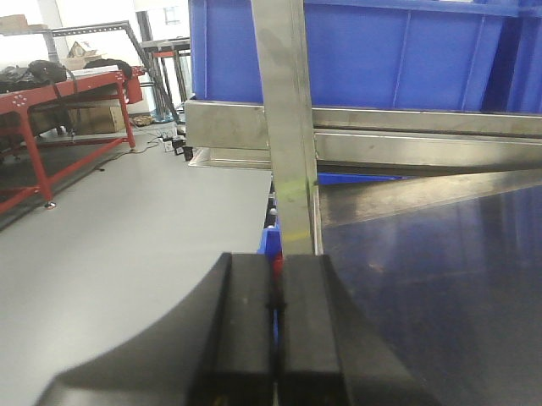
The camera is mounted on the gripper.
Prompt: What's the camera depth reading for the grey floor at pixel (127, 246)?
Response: 82 inches

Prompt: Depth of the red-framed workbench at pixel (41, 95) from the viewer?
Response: 115 inches

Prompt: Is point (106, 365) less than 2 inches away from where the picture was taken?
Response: no

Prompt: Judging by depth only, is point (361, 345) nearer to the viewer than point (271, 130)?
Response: yes

